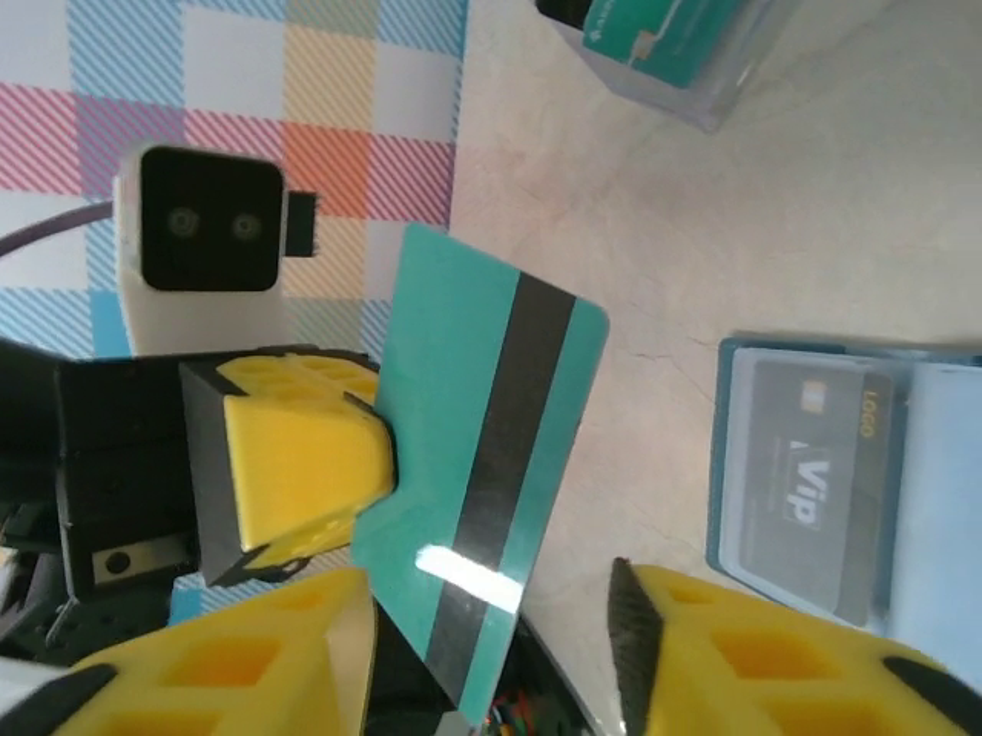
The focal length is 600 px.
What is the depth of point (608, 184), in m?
0.352
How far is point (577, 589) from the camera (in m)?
0.391
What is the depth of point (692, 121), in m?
0.281
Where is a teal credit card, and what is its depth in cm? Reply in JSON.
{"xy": [666, 39], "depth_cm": 26.3}
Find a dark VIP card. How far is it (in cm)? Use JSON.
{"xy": [813, 494], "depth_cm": 21.4}
